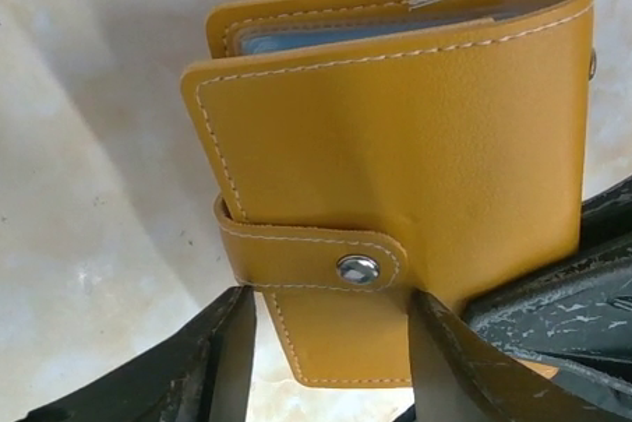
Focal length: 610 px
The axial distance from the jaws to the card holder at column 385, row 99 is 8 mm.
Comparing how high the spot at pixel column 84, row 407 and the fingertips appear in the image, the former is lower.
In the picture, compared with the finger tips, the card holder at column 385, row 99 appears higher.
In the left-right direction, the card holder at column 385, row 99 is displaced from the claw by 11 mm right.
